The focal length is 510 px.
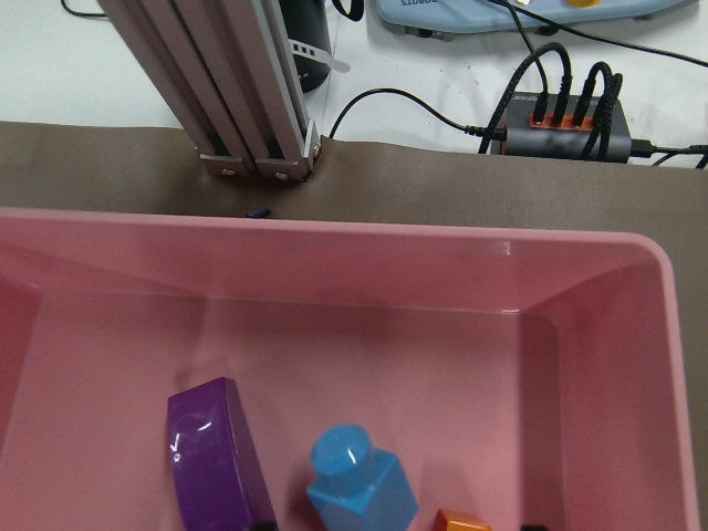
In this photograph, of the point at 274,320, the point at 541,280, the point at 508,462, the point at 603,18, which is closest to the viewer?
the point at 541,280

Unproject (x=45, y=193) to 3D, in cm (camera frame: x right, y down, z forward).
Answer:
(-20.0, -4.6, 33.1)

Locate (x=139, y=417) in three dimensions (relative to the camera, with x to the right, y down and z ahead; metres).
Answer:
(-0.118, 0.085, 0.281)

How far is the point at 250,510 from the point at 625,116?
425mm

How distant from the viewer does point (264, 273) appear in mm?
253

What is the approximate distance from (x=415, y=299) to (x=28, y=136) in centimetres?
28.5

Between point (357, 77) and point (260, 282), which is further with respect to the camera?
point (357, 77)

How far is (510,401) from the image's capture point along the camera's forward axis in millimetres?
270

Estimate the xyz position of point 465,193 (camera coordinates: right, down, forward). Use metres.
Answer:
(0.067, -0.043, 0.310)

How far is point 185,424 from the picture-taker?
254mm

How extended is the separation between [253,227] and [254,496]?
0.430 ft

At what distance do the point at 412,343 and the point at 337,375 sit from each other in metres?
0.045

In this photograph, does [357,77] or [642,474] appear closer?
[642,474]

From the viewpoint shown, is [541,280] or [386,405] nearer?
[541,280]

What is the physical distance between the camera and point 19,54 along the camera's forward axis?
0.510 metres

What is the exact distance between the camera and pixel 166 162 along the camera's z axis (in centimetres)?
33.0

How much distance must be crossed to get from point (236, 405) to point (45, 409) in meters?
0.113

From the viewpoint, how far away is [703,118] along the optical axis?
434mm

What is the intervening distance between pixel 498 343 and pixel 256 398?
0.447ft

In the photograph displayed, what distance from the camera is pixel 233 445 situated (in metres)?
0.243

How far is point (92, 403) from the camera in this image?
28.5cm

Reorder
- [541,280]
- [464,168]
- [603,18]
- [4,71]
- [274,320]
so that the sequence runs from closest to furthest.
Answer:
[541,280]
[274,320]
[464,168]
[603,18]
[4,71]

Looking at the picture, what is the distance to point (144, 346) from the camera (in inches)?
11.54
